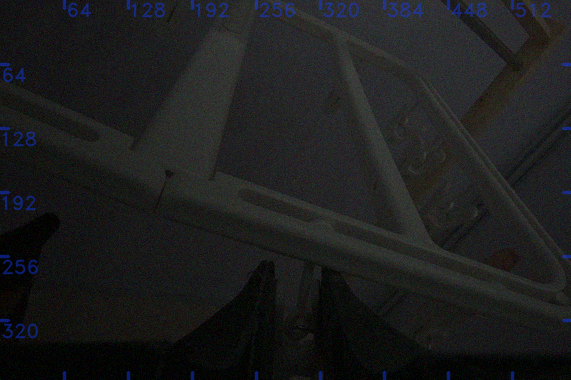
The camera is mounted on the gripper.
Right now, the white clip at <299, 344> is 32 mm from the gripper tips.
